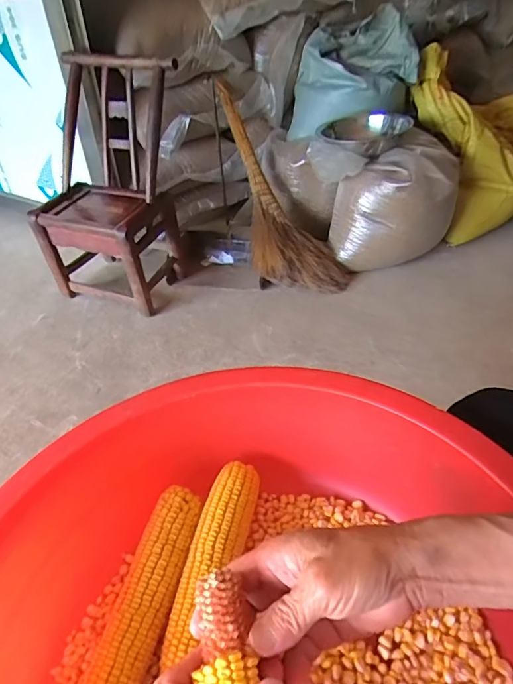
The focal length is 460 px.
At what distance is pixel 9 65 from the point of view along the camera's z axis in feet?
4.771

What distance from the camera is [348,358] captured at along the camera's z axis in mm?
1236

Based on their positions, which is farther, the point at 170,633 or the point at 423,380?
the point at 423,380

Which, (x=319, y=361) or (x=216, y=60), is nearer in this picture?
(x=319, y=361)

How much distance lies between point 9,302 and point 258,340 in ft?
2.765

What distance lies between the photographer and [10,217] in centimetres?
198.7

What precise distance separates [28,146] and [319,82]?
1.066 m

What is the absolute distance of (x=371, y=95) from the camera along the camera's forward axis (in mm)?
1400

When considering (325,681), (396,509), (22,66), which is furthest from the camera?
(22,66)

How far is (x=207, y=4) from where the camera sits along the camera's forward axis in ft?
4.488

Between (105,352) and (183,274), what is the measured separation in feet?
1.307

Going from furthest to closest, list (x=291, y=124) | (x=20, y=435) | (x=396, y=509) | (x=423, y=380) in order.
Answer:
(x=291, y=124) > (x=423, y=380) > (x=20, y=435) > (x=396, y=509)

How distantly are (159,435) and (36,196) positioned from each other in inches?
66.48

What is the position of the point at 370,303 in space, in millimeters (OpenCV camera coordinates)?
(353, -120, 1412)

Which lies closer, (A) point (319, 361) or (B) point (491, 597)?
(B) point (491, 597)

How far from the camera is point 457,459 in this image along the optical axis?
42.3 centimetres

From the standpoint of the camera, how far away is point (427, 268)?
1.588 metres

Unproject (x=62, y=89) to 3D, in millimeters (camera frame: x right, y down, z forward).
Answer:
(-594, -773, 1401)

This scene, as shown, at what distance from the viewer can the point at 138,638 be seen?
0.398 metres

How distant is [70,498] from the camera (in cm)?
46.0

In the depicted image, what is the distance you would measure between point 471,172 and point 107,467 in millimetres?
1602

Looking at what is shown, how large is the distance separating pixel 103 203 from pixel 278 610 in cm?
135.5

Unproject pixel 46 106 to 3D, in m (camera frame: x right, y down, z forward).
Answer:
(-0.686, -0.771, 1.496)
